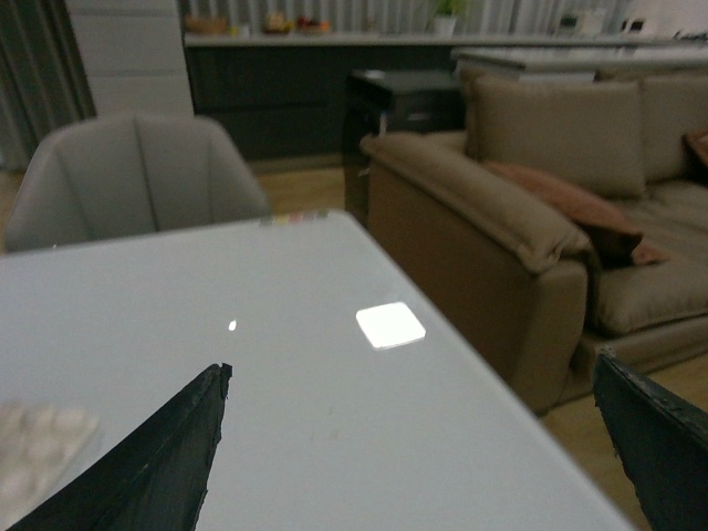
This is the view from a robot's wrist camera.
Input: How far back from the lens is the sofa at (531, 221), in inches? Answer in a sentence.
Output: From the lens, the sofa at (531, 221) is about 42.6 inches away.
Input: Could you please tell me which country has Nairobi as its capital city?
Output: Kenya
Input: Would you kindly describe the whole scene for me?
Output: The photo shows an indoor living space with a smooth, glossy table in the foreground and a padded chair at its far side. There is upholstered seating with cushions to the right, and a long counter with a potted plant on it in the background. Two dark gripper fingers reach in from the bottom of the view.
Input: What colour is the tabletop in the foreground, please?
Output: White or pale grey
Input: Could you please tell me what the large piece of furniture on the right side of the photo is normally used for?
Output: It is a sofa, which is normally used for sitting or relaxing on.
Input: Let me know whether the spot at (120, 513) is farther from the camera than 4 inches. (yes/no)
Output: no
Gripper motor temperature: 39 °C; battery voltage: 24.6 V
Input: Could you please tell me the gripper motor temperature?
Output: The gripper motor temperature is 39 °C.
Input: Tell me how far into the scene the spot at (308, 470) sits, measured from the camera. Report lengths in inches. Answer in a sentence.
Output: From where the picture was taken, the spot at (308, 470) is about 16.0 inches away.
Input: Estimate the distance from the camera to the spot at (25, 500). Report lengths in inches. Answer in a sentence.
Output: In this image, the depth of the spot at (25, 500) is roughly 14.4 inches.
